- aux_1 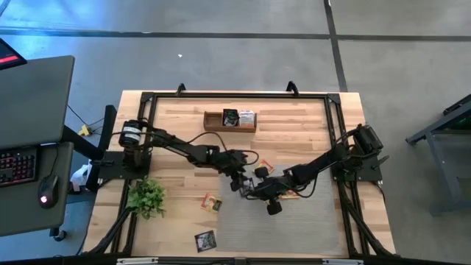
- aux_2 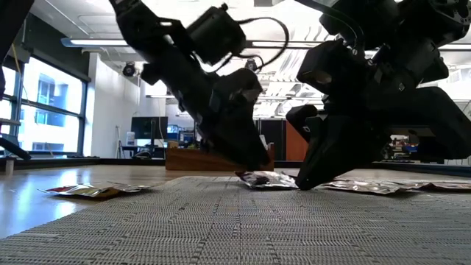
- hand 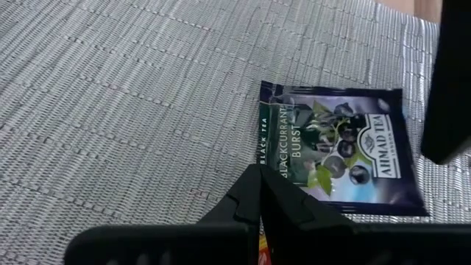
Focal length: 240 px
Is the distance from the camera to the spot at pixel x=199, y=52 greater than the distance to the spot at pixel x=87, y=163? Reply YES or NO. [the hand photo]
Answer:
YES.
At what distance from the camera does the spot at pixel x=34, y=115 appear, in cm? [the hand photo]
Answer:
Depth: 18.6 centimeters.
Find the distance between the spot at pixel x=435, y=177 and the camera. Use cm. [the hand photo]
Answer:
I'd estimate 20.2 centimeters.
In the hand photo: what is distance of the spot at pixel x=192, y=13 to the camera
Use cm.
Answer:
It's about 24.5 centimeters away.
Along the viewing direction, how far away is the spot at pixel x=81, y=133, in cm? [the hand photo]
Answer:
Estimated at 18.6 centimeters.
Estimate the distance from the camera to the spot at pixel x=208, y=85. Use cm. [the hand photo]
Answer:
The depth is 21.7 centimeters.
